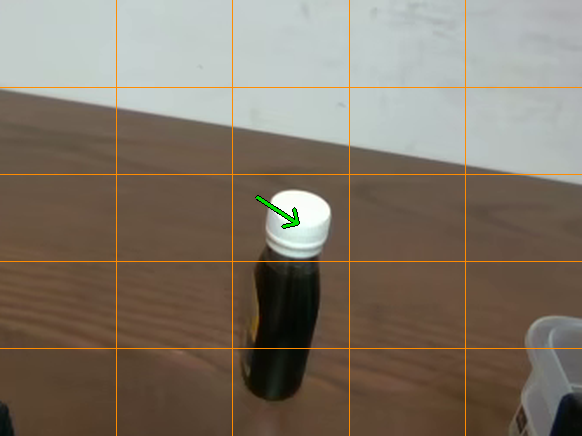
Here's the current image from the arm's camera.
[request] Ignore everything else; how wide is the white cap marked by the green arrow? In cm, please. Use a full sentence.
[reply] The white cap marked by the green arrow is approximately 2.9 centimeters in width.
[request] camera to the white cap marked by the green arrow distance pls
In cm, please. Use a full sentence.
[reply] The white cap marked by the green arrow lies at roughly 25.9 centimeters from the camera.
